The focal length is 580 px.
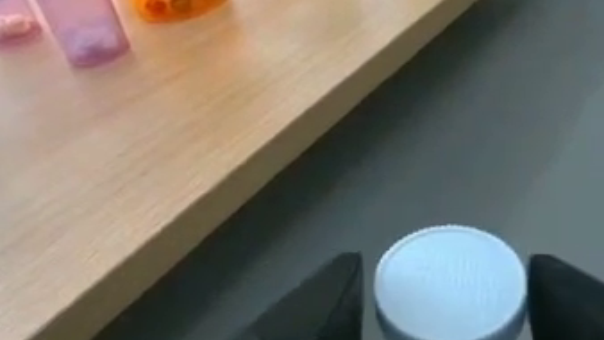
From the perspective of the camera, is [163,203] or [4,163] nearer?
[163,203]

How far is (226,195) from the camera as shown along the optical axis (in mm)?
167

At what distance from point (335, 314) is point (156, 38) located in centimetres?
18.6

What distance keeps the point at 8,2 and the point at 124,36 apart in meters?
0.056

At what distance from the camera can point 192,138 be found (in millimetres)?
182

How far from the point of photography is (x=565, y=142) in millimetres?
212

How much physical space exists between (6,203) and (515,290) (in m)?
0.141

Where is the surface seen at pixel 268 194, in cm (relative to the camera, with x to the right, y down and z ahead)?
(-1.2, 0.9, 22.7)

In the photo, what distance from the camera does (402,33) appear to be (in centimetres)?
21.0

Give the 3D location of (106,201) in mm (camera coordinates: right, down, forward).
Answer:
(-52, 9, 166)

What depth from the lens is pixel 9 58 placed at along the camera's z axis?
249 millimetres

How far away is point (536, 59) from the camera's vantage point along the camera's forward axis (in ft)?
0.843

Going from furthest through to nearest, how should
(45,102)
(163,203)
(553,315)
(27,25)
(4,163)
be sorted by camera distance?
(27,25)
(45,102)
(4,163)
(163,203)
(553,315)

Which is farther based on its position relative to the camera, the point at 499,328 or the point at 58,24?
the point at 58,24

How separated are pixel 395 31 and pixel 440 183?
0.059 metres

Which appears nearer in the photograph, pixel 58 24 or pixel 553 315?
pixel 553 315

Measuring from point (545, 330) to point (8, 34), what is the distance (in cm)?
24.4

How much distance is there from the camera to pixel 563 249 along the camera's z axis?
6.90 inches

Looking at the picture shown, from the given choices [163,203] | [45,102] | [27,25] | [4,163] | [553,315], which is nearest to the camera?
[553,315]

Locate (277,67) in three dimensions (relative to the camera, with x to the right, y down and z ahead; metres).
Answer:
(-0.007, -0.036, 0.206)

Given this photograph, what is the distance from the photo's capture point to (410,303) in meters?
0.098

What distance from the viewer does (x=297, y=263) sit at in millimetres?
197

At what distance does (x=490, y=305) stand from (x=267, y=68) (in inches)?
5.27
